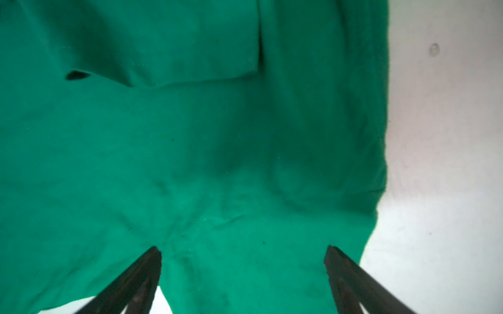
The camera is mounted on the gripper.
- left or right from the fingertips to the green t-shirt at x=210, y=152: Left.
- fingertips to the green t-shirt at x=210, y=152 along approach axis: 0.06 m.
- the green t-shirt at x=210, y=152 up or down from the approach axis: Up.
